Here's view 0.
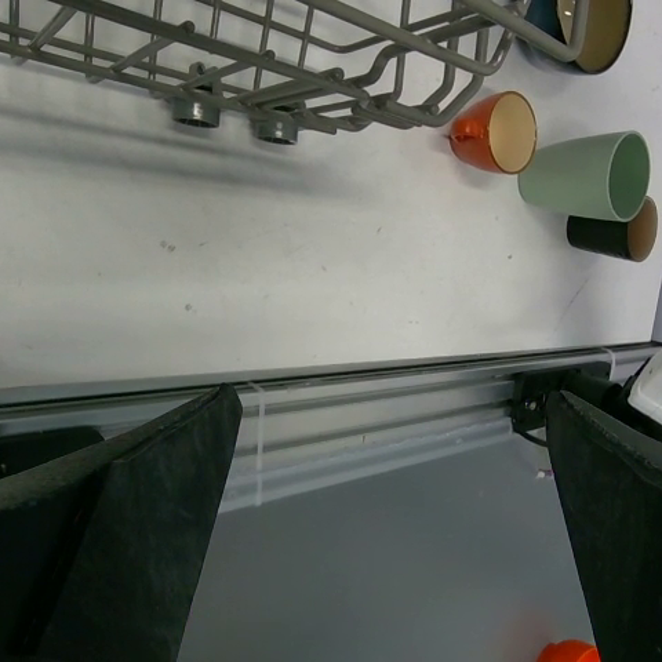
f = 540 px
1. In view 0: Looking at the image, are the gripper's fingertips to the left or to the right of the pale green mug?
Left
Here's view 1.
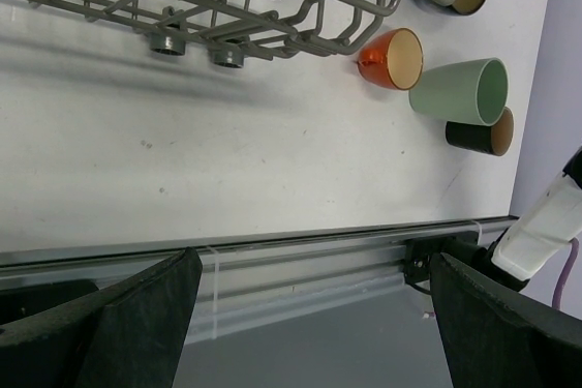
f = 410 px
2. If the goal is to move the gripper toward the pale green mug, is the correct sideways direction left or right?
Right
